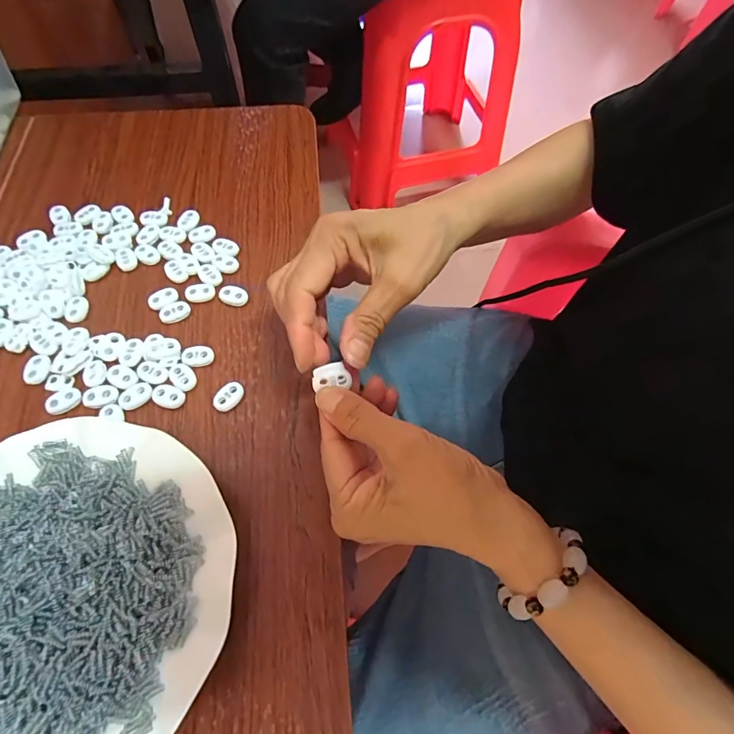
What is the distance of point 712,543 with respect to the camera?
319mm

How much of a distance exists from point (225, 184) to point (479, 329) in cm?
29.9

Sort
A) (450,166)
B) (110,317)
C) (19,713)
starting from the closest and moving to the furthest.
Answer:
(19,713) → (110,317) → (450,166)

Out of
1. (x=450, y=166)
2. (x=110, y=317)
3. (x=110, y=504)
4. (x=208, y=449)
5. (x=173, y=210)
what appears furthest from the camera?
(x=450, y=166)

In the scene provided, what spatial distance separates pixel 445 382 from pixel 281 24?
2.145 ft

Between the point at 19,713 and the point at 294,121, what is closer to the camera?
the point at 19,713

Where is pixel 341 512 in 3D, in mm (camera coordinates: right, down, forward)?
(-13, 73, 217)

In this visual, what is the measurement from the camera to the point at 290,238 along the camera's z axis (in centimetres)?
37.5

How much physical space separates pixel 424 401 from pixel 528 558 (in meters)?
0.25

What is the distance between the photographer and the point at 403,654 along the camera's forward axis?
347 millimetres

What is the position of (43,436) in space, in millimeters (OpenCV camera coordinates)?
(-200, 43, 266)

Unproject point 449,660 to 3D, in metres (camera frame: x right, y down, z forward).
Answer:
(0.066, 0.233, 0.342)

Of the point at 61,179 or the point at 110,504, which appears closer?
the point at 110,504

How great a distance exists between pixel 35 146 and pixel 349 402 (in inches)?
16.96

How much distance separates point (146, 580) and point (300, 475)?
0.326 feet

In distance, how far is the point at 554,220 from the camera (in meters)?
0.37

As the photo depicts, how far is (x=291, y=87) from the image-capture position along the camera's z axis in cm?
81.1

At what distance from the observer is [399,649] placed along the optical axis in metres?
0.35

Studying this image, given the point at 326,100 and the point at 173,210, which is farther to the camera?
the point at 326,100

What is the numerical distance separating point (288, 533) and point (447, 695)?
19.7cm

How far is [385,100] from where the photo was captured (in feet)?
2.88

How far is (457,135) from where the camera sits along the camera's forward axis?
135.0 cm

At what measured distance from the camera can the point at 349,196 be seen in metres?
1.12
